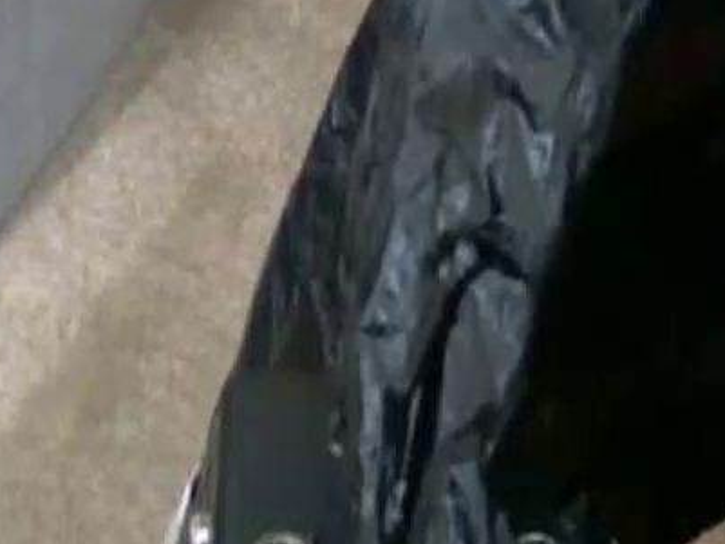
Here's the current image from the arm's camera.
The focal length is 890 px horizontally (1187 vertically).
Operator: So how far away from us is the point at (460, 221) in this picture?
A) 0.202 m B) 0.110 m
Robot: B) 0.110 m
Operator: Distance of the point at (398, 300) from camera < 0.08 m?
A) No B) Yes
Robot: A) No
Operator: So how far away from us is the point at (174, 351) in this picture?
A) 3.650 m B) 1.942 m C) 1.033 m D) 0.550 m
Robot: D) 0.550 m
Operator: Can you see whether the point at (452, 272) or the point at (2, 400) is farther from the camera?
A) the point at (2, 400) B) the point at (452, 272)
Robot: A) the point at (2, 400)
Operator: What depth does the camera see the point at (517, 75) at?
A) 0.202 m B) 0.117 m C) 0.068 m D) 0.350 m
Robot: B) 0.117 m
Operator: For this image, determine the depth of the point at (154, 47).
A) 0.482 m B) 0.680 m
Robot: B) 0.680 m
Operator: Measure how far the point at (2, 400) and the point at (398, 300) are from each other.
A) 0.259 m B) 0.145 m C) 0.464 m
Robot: C) 0.464 m
